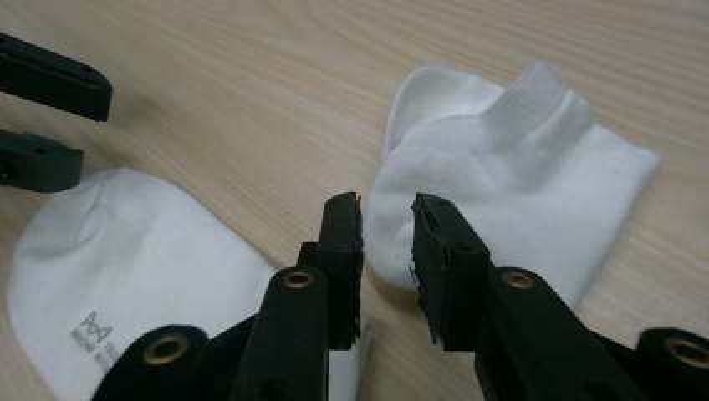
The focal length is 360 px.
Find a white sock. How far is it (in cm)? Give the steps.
Pixel: (509, 151)
Edge pixels: (382, 166), (638, 190)
Size in pixels = √((638 − 382)² + (190 − 166)²) = 257 px
Real size ≈ 8.8 cm
Depth = focal length × real size / size in pixels = 360 × 8.8 / 257 = 12.3 cm
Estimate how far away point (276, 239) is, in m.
0.148
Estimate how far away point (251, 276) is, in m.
0.140
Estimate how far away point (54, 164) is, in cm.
13.1
